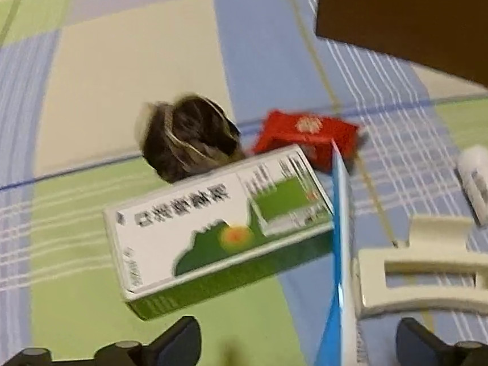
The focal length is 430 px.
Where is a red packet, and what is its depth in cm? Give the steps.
Location: (312, 132)
Edge pixels: (262, 127), (354, 151)
Size in pixels = √((354 − 262)² + (151 − 127)²) = 95 px
Real size ≈ 6.0 cm
Depth = focal length × real size ÷ size in pixels = 430 × 6.0 ÷ 95 = 27.2 cm
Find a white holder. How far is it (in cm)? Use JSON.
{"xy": [436, 249], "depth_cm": 21.3}
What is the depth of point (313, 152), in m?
0.25
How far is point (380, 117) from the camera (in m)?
0.29
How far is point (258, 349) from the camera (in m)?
0.21
